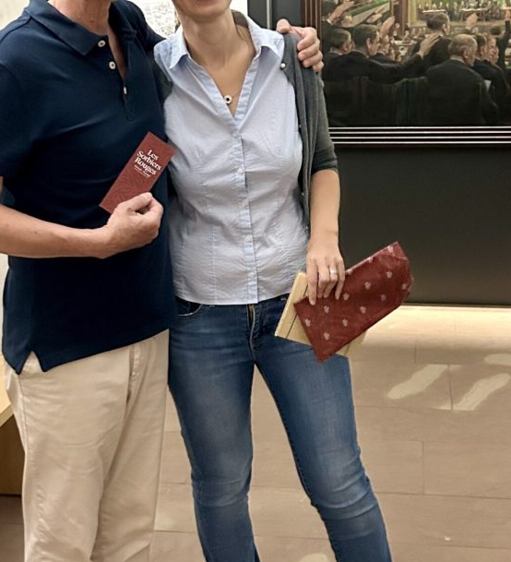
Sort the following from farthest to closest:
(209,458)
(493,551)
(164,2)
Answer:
(164,2), (493,551), (209,458)

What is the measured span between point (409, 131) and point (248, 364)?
3139 mm

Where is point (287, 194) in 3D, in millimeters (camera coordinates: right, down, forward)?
(69, -188, 1873)

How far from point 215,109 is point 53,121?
36 centimetres

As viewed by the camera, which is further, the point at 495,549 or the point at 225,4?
the point at 495,549

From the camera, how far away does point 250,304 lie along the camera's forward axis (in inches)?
72.9

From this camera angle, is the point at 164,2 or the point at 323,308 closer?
the point at 323,308

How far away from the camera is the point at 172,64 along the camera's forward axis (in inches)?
70.6

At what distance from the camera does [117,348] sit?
174 cm

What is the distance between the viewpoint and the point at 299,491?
3060 millimetres

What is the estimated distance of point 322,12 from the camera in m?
4.74

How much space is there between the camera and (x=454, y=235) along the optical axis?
490cm

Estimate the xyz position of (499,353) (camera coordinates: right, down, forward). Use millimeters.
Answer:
(1239, 371, 4347)

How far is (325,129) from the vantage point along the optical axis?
196cm

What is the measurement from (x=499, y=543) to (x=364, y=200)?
8.42 feet

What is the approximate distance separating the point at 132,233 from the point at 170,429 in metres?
2.31

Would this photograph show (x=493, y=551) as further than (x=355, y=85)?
No

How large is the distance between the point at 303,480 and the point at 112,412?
49 centimetres

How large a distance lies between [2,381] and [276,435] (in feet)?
3.72

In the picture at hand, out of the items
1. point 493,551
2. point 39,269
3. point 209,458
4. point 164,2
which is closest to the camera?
point 39,269

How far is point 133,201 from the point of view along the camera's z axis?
1574 mm

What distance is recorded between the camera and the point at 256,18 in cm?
473

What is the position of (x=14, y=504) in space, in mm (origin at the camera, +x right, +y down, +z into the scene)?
(-824, 764, 3104)
